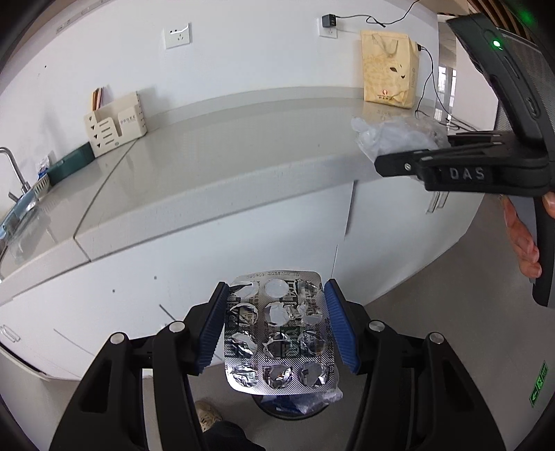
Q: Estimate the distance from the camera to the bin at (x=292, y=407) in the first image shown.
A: Around 415 millimeters.
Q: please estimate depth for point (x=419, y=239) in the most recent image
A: Around 494 millimeters.
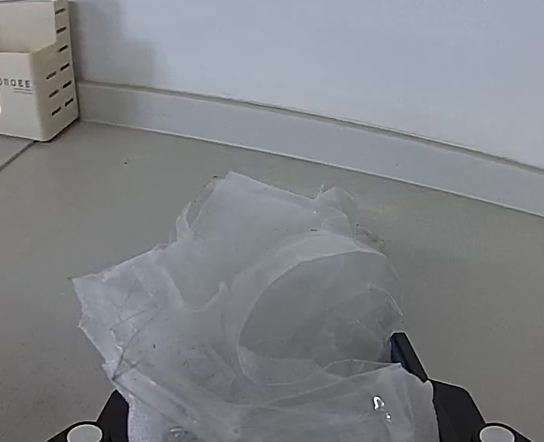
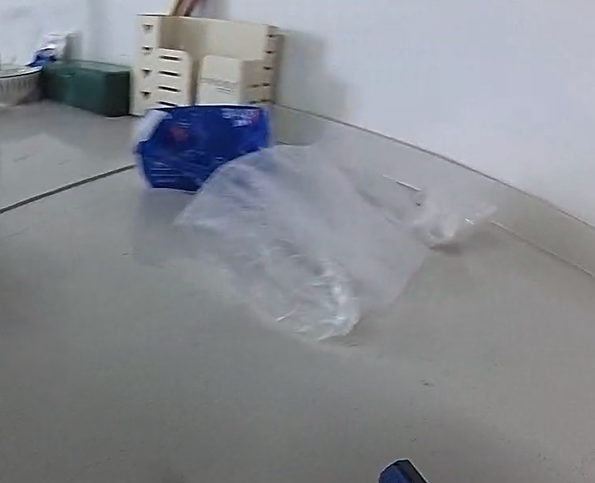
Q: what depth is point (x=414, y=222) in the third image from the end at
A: Around 437 millimeters.
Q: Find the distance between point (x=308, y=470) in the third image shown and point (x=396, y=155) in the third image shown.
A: Around 511 millimeters.
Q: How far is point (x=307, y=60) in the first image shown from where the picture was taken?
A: Around 643 millimeters.
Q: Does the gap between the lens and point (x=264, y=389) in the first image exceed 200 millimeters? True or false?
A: False.
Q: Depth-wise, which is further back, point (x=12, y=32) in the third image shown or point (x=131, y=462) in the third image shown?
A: Point (x=12, y=32) in the third image shown.
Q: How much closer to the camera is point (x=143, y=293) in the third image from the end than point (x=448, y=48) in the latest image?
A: 285 millimeters.
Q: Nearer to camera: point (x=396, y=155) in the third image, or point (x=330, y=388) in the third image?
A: Point (x=330, y=388) in the third image.
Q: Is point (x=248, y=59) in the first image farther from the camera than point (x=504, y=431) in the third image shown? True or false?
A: True.
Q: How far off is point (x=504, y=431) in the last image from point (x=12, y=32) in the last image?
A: Around 1196 millimeters.
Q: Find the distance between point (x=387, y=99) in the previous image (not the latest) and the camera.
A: Around 498 millimeters.
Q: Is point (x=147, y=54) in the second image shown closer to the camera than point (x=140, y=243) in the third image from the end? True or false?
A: False.
